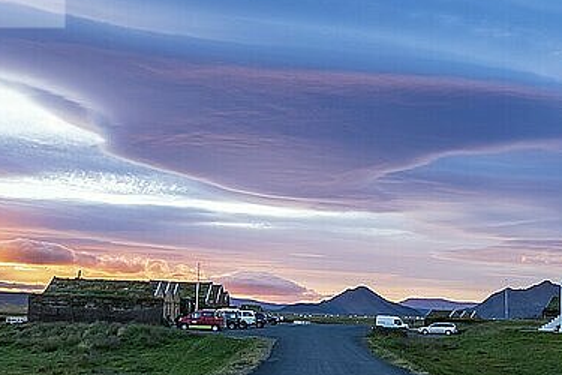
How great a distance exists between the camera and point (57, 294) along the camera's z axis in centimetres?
7186

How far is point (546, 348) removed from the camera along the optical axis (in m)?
56.5

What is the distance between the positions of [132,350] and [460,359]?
17804 mm

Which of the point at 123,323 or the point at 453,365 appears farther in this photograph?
the point at 123,323

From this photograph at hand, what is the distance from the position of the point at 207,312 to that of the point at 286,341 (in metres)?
18.6

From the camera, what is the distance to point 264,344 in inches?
1917

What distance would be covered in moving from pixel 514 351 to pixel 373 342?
29.2 feet

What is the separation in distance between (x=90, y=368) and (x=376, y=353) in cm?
1401

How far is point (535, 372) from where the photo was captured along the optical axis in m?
43.2

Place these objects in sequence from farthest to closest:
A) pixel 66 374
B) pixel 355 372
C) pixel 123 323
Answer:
pixel 123 323 > pixel 66 374 > pixel 355 372

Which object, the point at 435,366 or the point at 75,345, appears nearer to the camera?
the point at 435,366

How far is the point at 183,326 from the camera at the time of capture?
71248mm

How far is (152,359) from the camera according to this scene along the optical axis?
1767 inches

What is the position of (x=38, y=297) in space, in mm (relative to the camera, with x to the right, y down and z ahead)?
(-19082, 8670, 71052)

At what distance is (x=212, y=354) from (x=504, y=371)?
14.2m

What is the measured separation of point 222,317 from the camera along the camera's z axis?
230ft

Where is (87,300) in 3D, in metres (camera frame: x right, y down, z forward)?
(-15.17, 8.89, 70.88)

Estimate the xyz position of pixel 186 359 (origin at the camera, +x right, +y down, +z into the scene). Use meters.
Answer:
(-4.58, 8.32, 43.67)

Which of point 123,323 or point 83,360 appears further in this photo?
point 123,323

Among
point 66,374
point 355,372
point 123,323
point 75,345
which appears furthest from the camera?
point 123,323

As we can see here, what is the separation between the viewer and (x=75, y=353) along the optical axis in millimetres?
46963

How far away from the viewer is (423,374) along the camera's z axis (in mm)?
33056

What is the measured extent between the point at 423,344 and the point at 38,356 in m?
26.9
